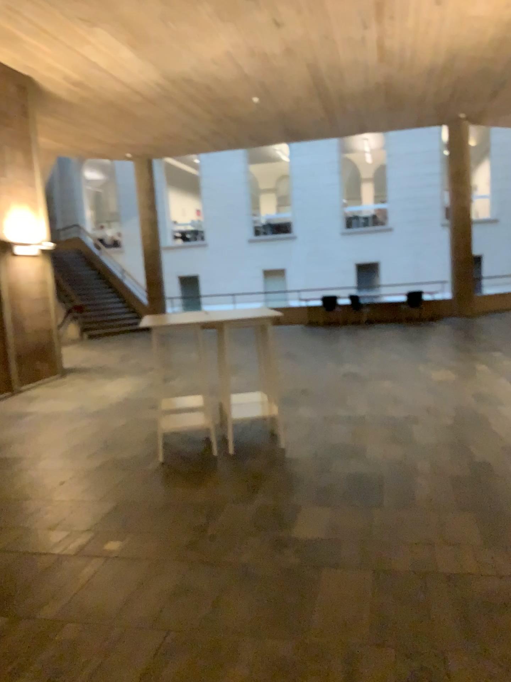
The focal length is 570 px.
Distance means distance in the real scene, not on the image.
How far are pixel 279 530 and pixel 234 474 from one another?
3.31 feet

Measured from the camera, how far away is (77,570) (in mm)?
3123

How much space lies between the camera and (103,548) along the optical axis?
3.34 metres

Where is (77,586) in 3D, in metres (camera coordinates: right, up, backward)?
(-0.93, -1.28, -2.97)

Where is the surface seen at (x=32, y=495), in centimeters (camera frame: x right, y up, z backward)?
(-166, -116, -424)

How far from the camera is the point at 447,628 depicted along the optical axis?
95.5 inches

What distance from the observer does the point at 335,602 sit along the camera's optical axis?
105 inches

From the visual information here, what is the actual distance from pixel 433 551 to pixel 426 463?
1324mm

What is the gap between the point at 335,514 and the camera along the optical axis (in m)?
3.57

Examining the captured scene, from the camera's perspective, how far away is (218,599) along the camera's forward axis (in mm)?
2742

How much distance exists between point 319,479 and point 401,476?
23.1 inches

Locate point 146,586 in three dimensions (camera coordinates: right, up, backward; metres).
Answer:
(-0.56, -1.25, -2.91)

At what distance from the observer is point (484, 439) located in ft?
15.5

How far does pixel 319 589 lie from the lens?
9.10ft

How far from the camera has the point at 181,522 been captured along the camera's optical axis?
11.9ft
